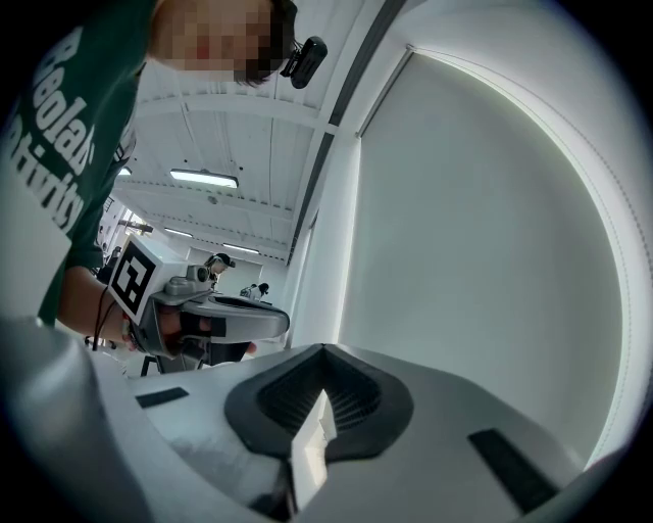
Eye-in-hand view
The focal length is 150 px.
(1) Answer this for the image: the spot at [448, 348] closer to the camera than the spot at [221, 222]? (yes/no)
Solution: yes
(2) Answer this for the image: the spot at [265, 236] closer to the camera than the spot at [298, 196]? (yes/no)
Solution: no
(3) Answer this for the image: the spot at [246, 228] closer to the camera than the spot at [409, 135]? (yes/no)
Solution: no
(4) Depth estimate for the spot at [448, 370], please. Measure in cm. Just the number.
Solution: 20
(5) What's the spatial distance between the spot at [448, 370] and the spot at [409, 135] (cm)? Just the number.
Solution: 70
